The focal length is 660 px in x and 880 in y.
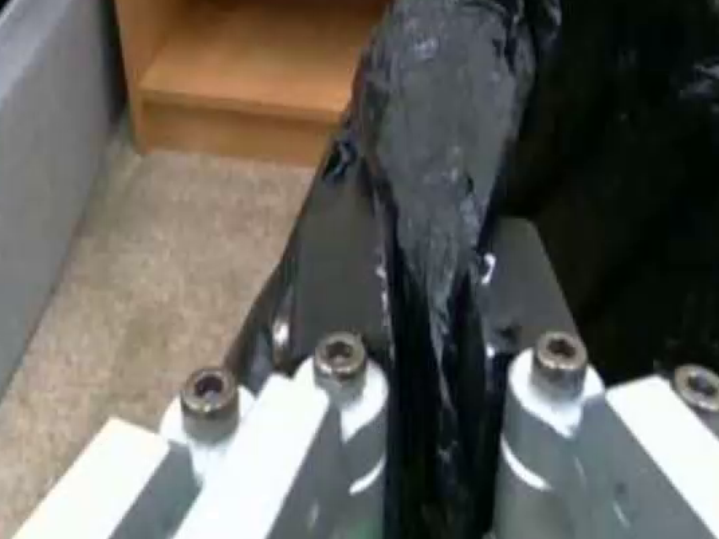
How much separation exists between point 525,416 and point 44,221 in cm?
59.6

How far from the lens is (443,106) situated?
11.7 centimetres

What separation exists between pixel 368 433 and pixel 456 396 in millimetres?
19

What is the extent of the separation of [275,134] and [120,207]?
18.1cm

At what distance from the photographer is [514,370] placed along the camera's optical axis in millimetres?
91

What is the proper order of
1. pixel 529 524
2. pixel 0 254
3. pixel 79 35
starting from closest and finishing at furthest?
pixel 529 524, pixel 0 254, pixel 79 35

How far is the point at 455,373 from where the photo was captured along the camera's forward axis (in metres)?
0.10

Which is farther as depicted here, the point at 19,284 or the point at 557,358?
the point at 19,284

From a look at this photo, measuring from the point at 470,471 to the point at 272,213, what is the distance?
625 millimetres

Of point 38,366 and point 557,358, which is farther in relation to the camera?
point 38,366

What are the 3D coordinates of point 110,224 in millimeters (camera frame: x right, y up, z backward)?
(-266, 37, -693)

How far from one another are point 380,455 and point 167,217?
64.9 cm

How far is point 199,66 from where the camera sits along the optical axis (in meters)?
0.76

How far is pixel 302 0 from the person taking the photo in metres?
0.88

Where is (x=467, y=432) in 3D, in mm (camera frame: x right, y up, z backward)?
(16, -18, -98)

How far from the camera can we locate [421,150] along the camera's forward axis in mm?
113

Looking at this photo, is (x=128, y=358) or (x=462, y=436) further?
(x=128, y=358)

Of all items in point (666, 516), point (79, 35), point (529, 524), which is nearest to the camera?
point (666, 516)

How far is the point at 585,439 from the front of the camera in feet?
0.28

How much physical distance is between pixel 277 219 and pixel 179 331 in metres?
0.15

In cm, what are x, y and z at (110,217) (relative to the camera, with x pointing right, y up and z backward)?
(-26.8, 4.2, -69.9)

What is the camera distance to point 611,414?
8.1cm

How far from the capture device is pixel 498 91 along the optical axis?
11.9 cm
